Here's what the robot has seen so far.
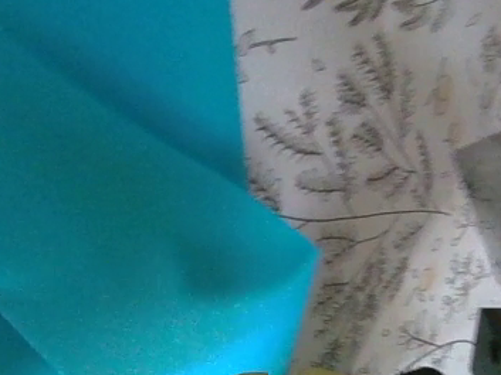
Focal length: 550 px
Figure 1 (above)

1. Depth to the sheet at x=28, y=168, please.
Approximately 8.4 cm
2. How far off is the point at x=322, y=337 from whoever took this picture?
Approximately 16.0 cm
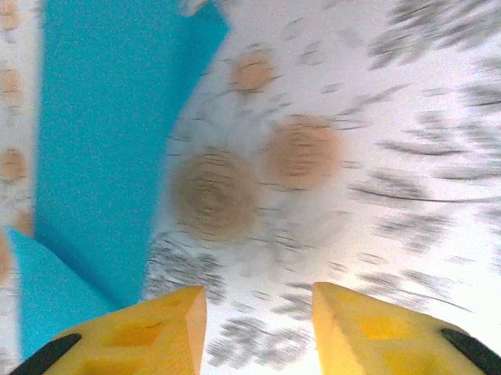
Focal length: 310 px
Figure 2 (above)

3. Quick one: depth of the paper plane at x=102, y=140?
Approximately 14.6 cm
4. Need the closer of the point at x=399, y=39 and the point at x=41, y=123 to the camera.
The point at x=399, y=39
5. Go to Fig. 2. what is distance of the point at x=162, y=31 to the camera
Approximately 13.2 cm
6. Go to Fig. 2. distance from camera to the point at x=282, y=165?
Approximately 12.3 cm
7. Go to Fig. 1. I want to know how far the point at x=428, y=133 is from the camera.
Approximately 18.3 cm
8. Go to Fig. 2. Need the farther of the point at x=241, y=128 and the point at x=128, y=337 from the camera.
The point at x=241, y=128
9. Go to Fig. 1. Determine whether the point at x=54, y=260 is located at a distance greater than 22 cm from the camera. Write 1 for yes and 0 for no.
0
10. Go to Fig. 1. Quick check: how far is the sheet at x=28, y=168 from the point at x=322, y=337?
Approximately 10.4 cm
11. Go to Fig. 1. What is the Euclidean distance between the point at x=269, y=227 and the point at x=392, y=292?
Approximately 8.9 cm
